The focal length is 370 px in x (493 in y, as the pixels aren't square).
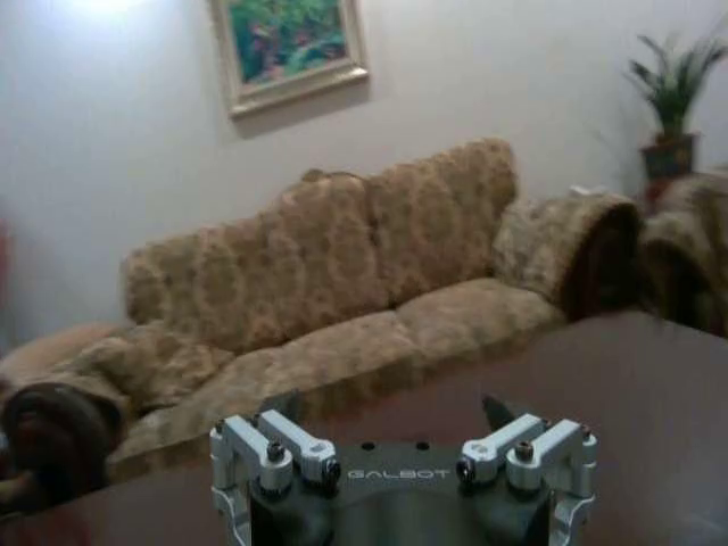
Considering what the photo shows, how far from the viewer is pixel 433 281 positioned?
183.6cm

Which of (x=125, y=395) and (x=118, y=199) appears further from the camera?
(x=118, y=199)

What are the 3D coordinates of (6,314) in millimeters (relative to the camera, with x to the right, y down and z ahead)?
(-2060, 145, 2099)

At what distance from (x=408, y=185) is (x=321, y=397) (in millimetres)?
972

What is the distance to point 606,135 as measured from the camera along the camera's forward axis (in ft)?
7.351

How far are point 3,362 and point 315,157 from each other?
1662mm

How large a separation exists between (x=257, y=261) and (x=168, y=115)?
0.855 meters

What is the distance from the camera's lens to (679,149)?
6.458 feet

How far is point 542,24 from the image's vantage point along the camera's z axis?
7.039ft

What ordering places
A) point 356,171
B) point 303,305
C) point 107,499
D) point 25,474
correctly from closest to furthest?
point 107,499, point 25,474, point 303,305, point 356,171

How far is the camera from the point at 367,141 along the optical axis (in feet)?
7.068

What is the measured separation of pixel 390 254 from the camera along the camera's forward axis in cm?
185.9

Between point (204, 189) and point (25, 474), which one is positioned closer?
point (25, 474)

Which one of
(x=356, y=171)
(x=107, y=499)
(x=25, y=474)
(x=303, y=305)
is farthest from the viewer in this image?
(x=356, y=171)

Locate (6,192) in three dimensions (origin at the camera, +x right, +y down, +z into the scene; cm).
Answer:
(-199.8, -36.5, 203.7)

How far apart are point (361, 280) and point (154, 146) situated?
131.8 cm

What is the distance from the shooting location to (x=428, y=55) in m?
2.125

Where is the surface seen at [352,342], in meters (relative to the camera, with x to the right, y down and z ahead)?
(-0.058, 0.181, 1.435)

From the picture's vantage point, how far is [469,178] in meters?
1.867

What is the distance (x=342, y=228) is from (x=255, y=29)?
98.8cm

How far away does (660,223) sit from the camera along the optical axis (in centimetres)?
114.3

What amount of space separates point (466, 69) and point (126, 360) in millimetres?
2037
